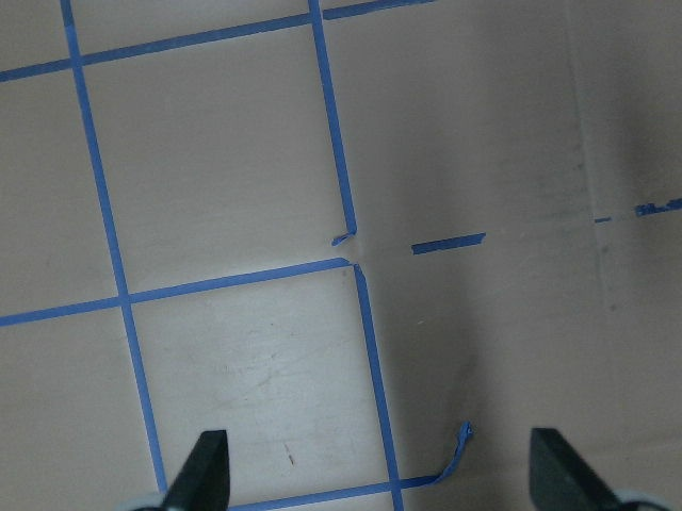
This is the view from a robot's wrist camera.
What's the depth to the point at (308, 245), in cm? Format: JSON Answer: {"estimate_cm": 50.0}
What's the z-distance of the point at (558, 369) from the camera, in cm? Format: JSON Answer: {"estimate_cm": 50.3}
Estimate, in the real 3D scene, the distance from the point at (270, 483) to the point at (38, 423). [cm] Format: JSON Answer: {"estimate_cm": 25.3}
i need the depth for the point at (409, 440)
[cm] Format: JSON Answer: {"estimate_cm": 51.2}
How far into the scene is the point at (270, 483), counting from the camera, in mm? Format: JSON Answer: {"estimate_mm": 518}
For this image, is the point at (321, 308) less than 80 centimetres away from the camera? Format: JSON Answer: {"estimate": true}
